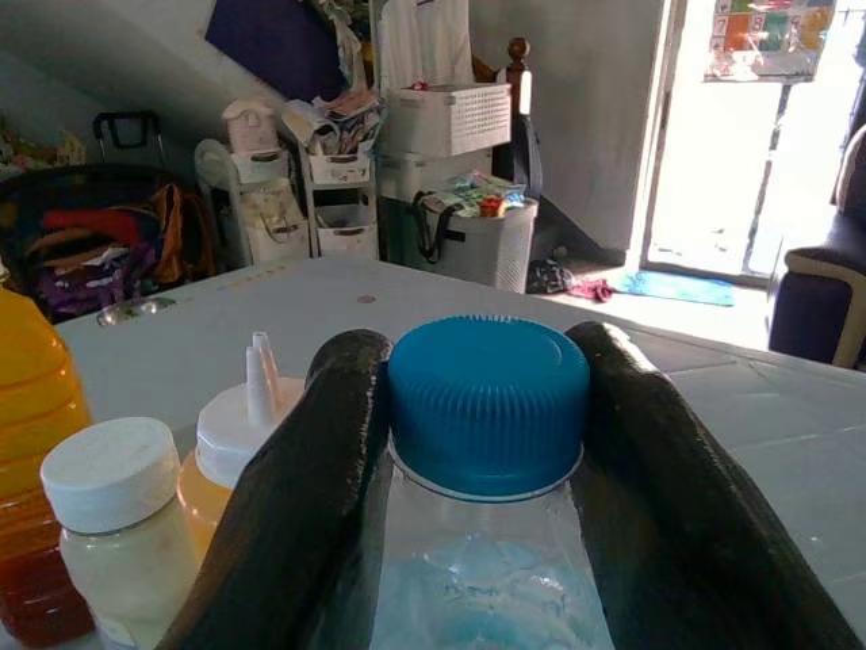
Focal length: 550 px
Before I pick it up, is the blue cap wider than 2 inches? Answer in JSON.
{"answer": false}
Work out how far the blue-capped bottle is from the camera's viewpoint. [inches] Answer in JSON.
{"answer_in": 3.0}
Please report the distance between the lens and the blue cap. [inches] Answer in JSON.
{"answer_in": 2.9}
